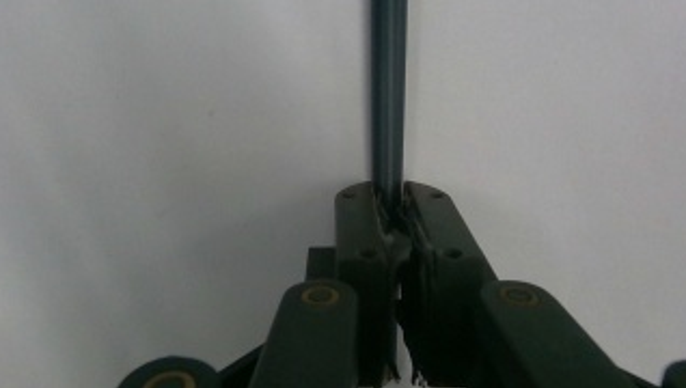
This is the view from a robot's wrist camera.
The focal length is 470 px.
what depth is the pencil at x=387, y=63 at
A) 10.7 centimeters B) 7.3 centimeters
A) 10.7 centimeters
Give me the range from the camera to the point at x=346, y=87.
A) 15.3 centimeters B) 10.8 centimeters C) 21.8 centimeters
B) 10.8 centimeters
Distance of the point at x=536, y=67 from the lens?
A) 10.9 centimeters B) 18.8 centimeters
A) 10.9 centimeters
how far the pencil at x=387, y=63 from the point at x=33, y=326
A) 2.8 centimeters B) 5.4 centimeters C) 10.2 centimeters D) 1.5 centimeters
C) 10.2 centimeters
